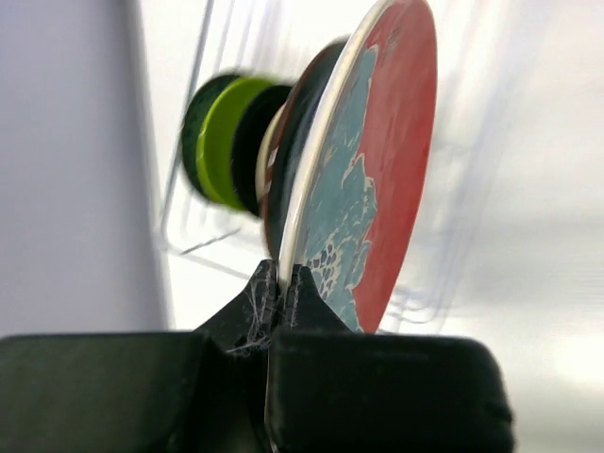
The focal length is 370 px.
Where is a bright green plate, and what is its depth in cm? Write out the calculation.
Position in the image: (214, 142)
Edge pixels: (215, 200), (243, 77)
Size in the image = sqrt((243 - 215)^2 + (200 - 77)^2) = 126 px
Physical size: about 12.8 cm
Distance from the camera = focal length * physical size / size in the image = 370 * 12.8 / 126 = 37.6 cm
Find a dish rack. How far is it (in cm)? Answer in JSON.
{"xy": [265, 37], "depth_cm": 48.3}
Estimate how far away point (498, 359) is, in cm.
41.7
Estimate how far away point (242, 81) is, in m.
0.376
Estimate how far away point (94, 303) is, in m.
0.504
